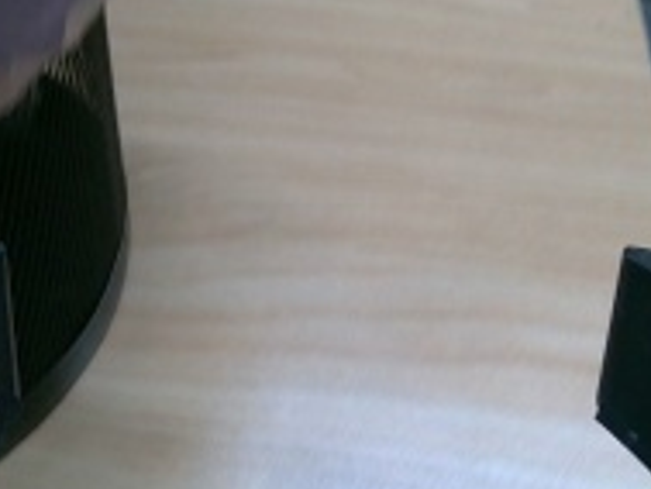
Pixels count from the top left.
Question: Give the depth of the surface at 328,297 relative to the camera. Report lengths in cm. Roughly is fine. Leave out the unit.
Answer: 22

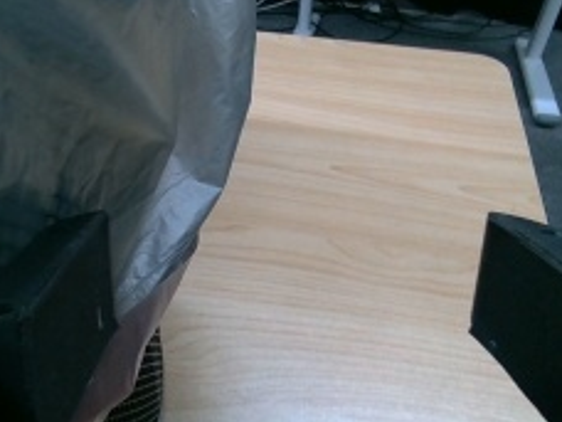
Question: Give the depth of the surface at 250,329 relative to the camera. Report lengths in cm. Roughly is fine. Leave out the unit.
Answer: 24

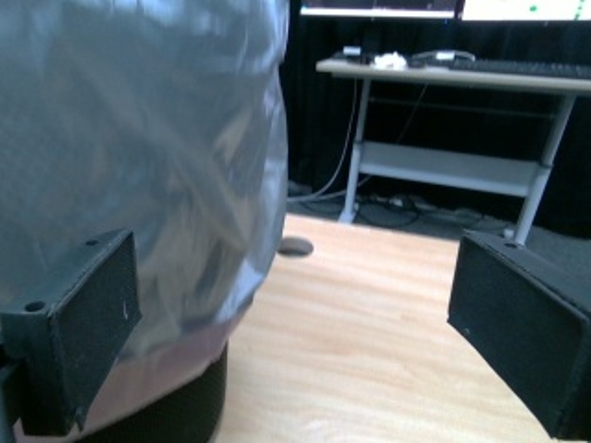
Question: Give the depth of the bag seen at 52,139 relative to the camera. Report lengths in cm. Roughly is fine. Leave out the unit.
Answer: 11

